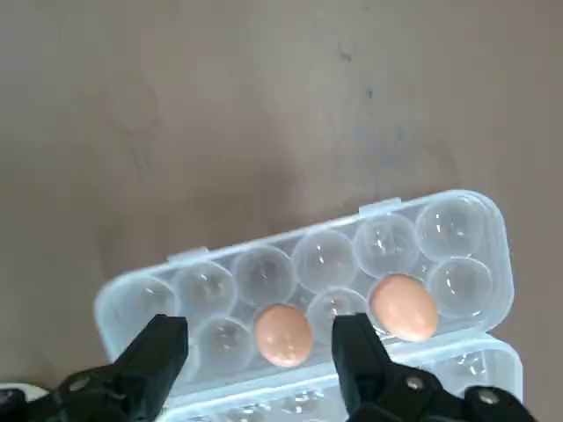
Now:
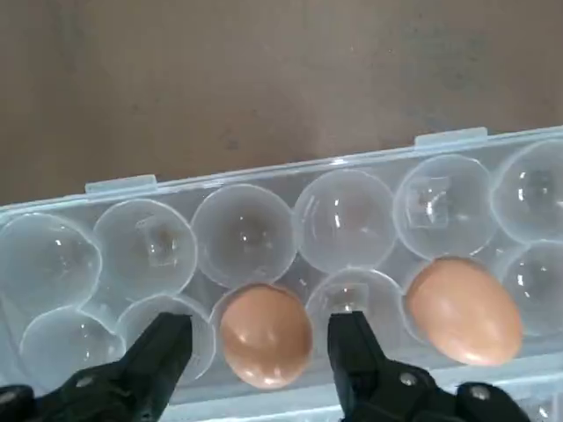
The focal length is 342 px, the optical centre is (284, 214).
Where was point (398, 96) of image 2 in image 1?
[351, 174]
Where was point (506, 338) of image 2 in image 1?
[426, 323]
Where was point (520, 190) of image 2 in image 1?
[437, 225]
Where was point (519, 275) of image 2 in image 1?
[447, 279]
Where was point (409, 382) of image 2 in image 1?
on the gripper
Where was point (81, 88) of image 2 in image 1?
[152, 193]
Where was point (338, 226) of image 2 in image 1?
[322, 262]
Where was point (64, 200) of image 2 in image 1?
[156, 267]
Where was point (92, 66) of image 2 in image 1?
[158, 179]
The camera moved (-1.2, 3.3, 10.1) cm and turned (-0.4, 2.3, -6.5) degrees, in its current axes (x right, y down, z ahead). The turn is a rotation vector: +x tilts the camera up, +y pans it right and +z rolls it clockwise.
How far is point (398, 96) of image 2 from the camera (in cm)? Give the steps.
In image 1: (351, 174)
Lens distortion: small
Without the rotation = (351, 174) rotated by (0.4, -2.3, 6.5) degrees = (341, 179)
Disparity in y = 179 - 96 = 83 px
Pixels from centre = 179 - 214 = -35 px
Depth = (focal length * move down - pixels from centre * move ahead) / disparity = (342 * 3.3 - (-35) * 10.1) / 83 = (1128.6 - (-353.5)) / 83 = 1482.1 / 83 = 17.9 cm
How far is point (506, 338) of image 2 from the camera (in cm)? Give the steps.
In image 1: (426, 323)
Lens distortion: small
Without the rotation = (426, 323) rotated by (0.4, -2.3, 6.5) degrees = (397, 333)
Disparity in x = 397 - 506 = -109 px
Pixels from centre = 397 - 284 = 113 px
Depth = (focal length * move right - pixels from centre * move ahead) / disparity = (342 * (-1.2) - 113 * 10.1) / (-109) = (-410.4 - 1141.3) / (-109) = -1551.7 / (-109) = 14.2 cm
